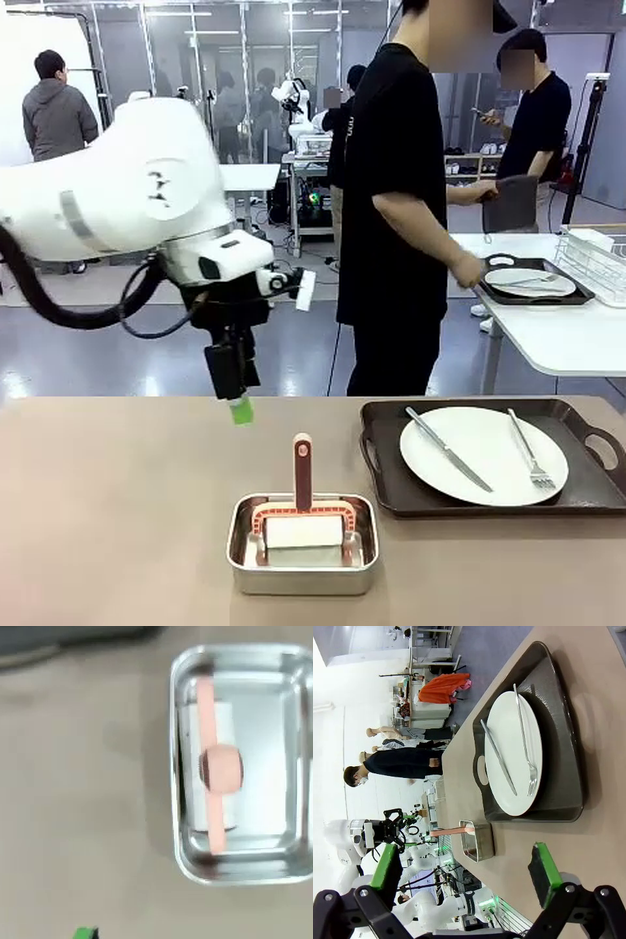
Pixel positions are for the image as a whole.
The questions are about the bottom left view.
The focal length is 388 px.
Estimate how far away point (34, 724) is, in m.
0.328
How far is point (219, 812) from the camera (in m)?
0.287
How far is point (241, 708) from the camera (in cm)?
33.5
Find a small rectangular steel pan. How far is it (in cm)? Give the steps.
Pixel: (253, 875)
Endpoints: (253, 643), (253, 883)
Size in pixels = 883 − 643 = 240 px
Real size ≈ 18.8 cm
Depth = focal length × real size / size in pixels = 388 × 18.8 / 240 = 30.4 cm
